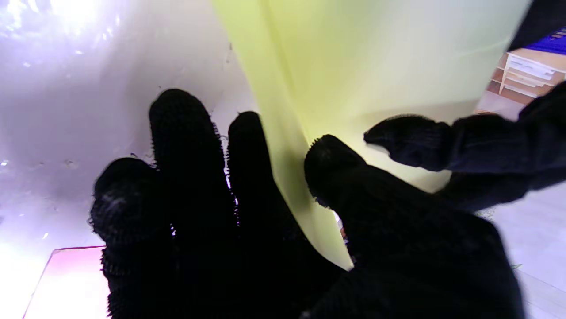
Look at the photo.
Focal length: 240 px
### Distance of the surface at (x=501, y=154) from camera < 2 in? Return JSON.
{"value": false}

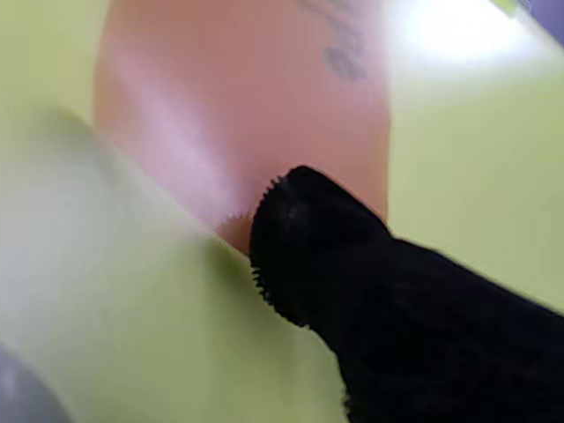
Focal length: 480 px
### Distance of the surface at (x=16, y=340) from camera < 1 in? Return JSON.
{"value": false}

